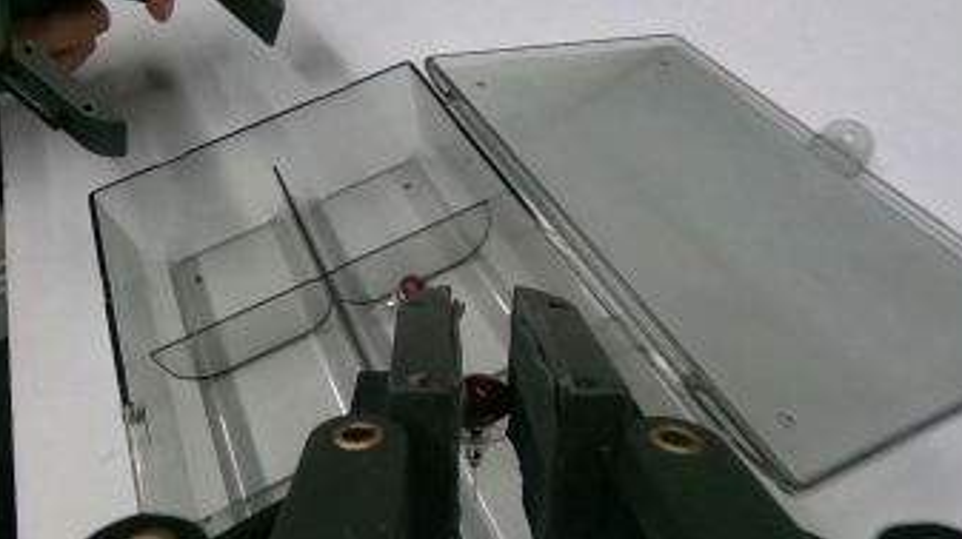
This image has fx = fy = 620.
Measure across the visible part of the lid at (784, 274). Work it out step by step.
Real size ~ 20.6 cm
Endpoints: (552, 46), (933, 420)
Size in the image = sqrt((933 - 552)**2 + (420 - 46)**2) = 534 px
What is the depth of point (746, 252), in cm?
20.8
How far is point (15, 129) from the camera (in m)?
0.318
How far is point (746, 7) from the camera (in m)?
0.285
